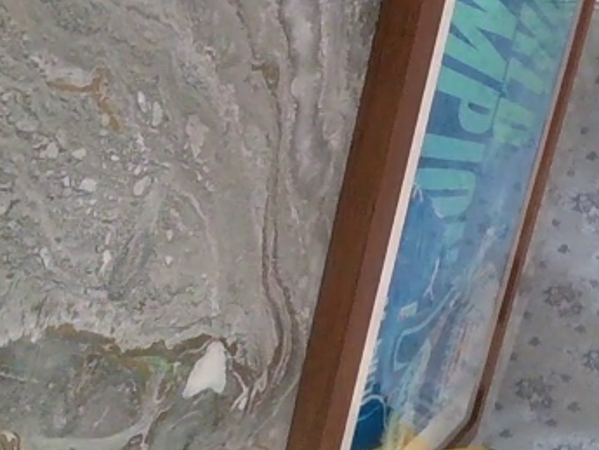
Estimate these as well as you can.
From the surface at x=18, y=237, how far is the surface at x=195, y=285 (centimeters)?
It comes to 6.2 centimeters.

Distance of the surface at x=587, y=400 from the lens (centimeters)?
It's about 72.5 centimeters away.

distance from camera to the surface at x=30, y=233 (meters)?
Around 0.142 meters.

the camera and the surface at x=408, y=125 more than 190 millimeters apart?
Yes

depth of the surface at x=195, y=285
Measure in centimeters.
Maybe 19.4 centimeters.

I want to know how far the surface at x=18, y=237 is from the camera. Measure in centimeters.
Close to 14.0 centimeters.

